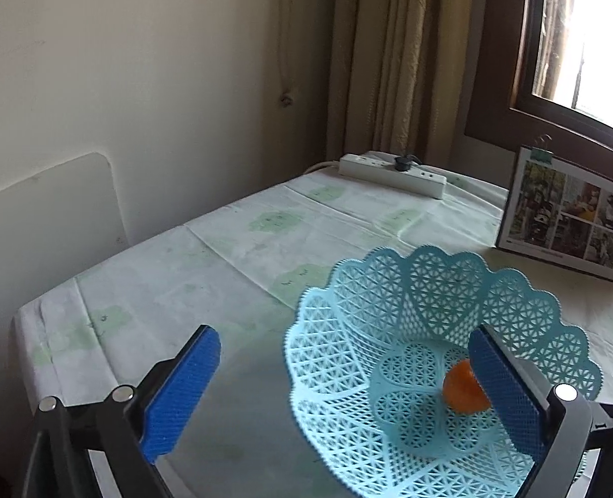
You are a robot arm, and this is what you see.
In this image, is the spot at pixel (406, 481) over 7 cm away from the camera? Yes or no?
Answer: yes
Tell me how far into the scene the spot at pixel (377, 360) sits, measured from the camera. I need it in centimetres.
Answer: Its depth is about 21.5 cm.
Checking: how far is the spot at pixel (377, 360) from the spot at pixel (406, 481) in centimetres?
Answer: 9.9 cm
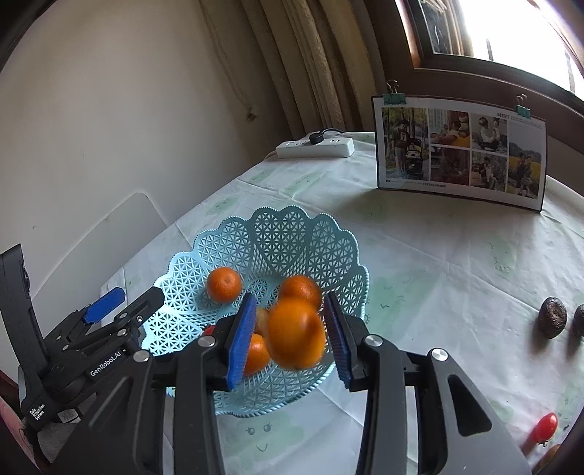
In this image, is the spot at pixel (275, 163) over 24 cm away from the camera? Yes or no?
Answer: yes
Tell me how far into the scene the spot at pixel (369, 120) sits, measured from the camera. I need it in centimetres.
Answer: Its depth is about 64.6 cm.
Checking: how far is the spot at pixel (331, 232) from the spot at pixel (247, 216) in centimetres?
Answer: 19.3 cm
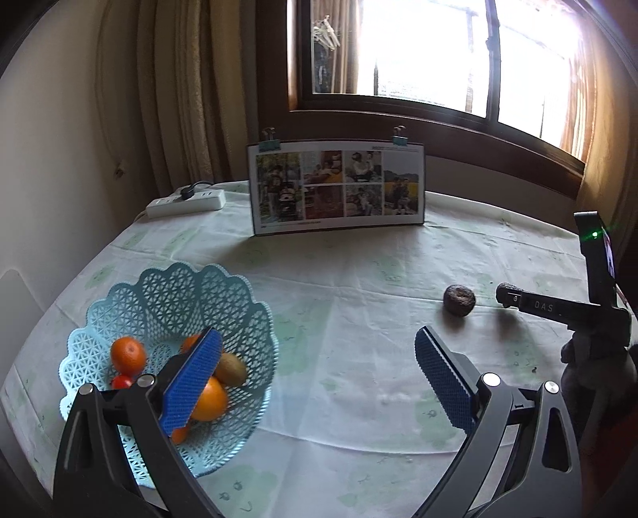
In this image, is the spot at pixel (414, 393) over 9 cm away from the camera? Yes or no?
Answer: yes
Tell me how far into the scene the spot at pixel (163, 320) sits, measured from the camera. I need it in centimetres.
Answer: Its depth is about 22.1 cm.
Checking: how far is the spot at pixel (411, 287) from the spot at pixel (288, 467) in centimetres?
Answer: 23.5 cm
